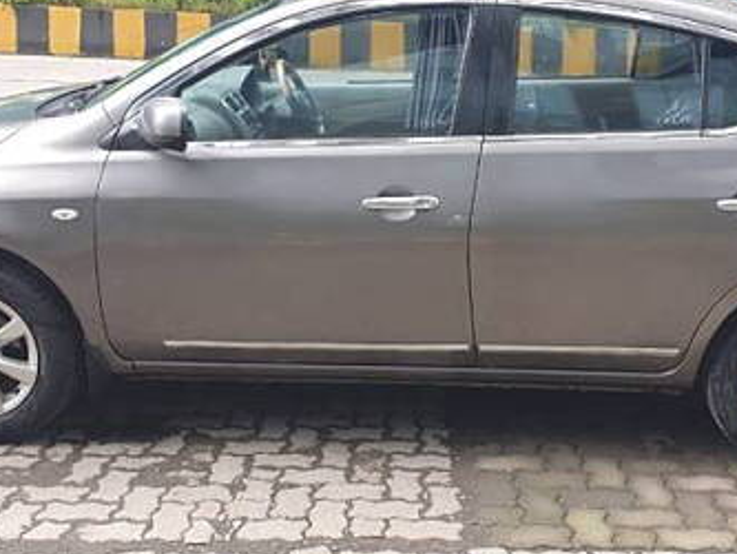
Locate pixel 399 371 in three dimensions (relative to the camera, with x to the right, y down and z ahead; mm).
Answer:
(102, 308, 4364)

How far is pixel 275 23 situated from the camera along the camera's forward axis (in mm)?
4334

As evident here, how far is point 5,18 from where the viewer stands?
1589cm

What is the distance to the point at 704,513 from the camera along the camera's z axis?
4.03 meters

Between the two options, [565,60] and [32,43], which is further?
[32,43]

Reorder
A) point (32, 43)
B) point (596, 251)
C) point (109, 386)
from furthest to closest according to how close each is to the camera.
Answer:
point (32, 43) > point (109, 386) > point (596, 251)

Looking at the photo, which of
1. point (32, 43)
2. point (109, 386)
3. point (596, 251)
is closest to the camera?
point (596, 251)

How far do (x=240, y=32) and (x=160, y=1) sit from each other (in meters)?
13.1

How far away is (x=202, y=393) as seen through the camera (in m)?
5.04

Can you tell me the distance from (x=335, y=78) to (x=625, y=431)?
161cm

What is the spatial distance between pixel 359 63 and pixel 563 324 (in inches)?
42.7

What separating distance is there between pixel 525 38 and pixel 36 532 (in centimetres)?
212

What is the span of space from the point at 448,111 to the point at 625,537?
143 cm

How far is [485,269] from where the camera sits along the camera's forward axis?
13.7ft

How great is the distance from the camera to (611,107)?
4.21m

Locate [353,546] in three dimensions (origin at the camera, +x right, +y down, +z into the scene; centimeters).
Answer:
(-4, 76, 381)

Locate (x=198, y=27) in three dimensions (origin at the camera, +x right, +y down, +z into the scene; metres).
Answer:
(-2.05, -2.99, 15.94)

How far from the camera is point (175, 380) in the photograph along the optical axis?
4733 mm

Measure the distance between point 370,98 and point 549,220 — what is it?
0.72 meters

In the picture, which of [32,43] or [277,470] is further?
[32,43]

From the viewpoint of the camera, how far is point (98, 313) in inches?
172

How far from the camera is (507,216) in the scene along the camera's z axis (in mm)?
4141
